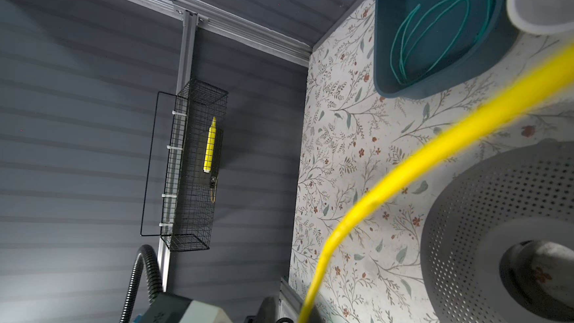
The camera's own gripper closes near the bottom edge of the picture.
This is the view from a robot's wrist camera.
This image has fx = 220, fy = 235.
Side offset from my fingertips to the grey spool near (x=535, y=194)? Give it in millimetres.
201 millimetres to the right

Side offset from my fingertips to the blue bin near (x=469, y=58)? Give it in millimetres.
199 millimetres to the right

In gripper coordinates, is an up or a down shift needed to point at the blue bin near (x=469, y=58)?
up

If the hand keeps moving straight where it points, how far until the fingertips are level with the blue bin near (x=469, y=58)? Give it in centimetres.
20.6 centimetres

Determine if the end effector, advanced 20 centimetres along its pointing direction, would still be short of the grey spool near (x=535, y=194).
no

